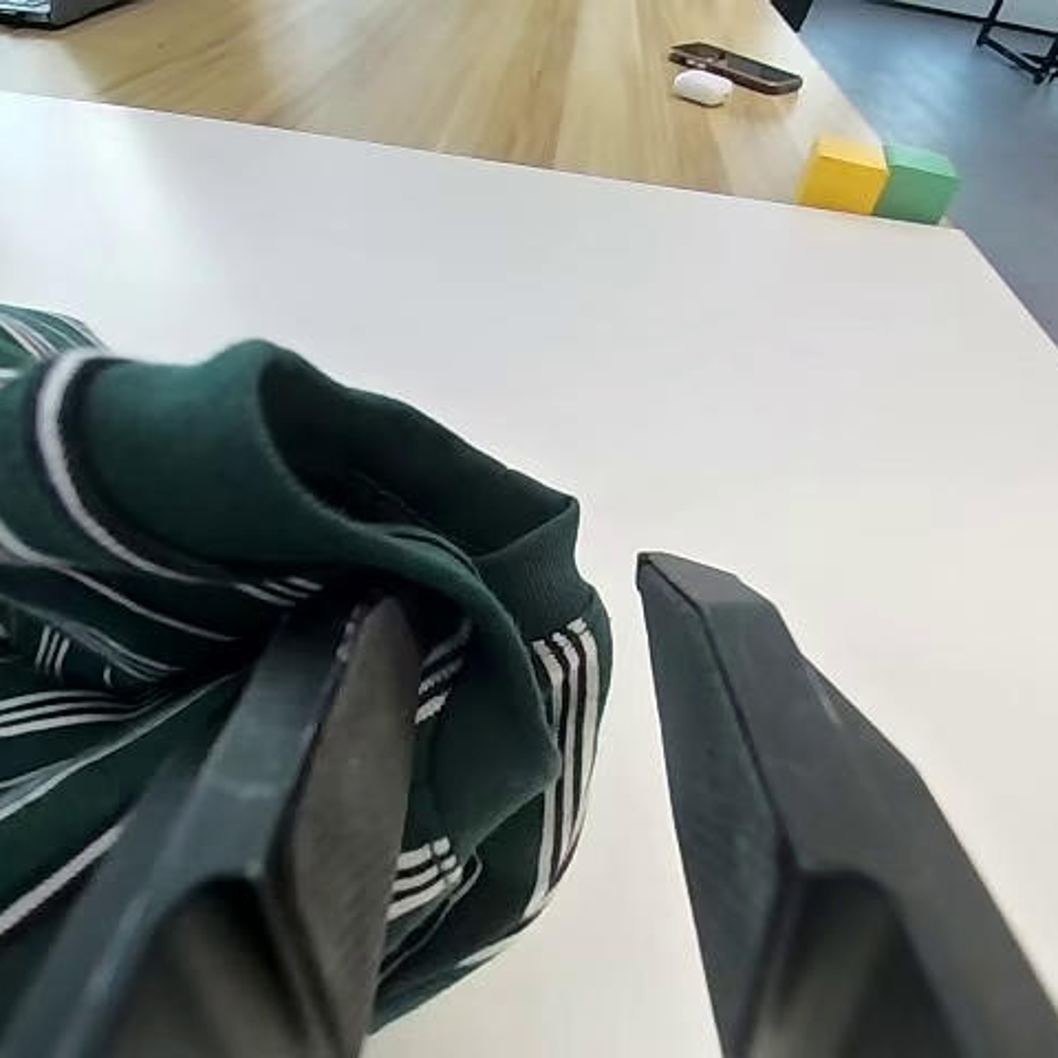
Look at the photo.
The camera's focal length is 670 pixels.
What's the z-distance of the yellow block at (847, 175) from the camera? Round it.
46 centimetres

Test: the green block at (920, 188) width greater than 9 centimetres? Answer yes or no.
No

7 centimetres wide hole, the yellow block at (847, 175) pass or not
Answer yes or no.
Yes

